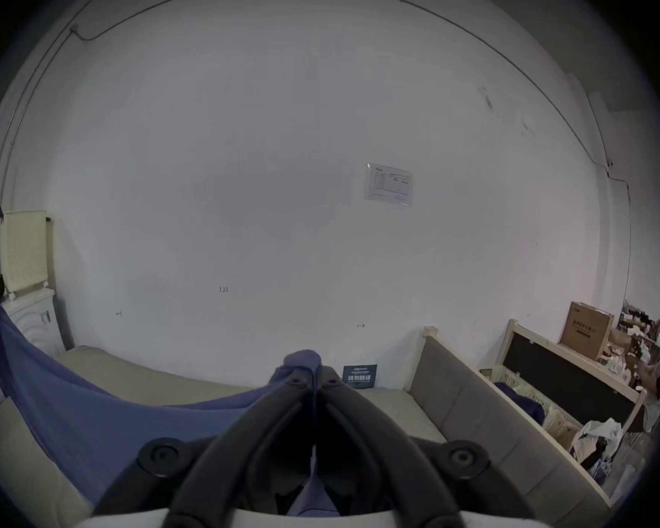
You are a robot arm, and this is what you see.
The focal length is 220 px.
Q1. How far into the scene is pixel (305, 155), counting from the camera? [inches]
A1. Depth: 31.9 inches.

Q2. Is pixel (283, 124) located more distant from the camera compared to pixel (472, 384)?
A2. Yes

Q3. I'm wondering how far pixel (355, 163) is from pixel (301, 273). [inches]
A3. Around 20.2 inches.

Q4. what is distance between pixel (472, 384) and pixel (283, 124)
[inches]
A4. About 48.5 inches apart.

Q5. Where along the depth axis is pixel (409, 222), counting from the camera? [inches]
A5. 36.5 inches, roughly.

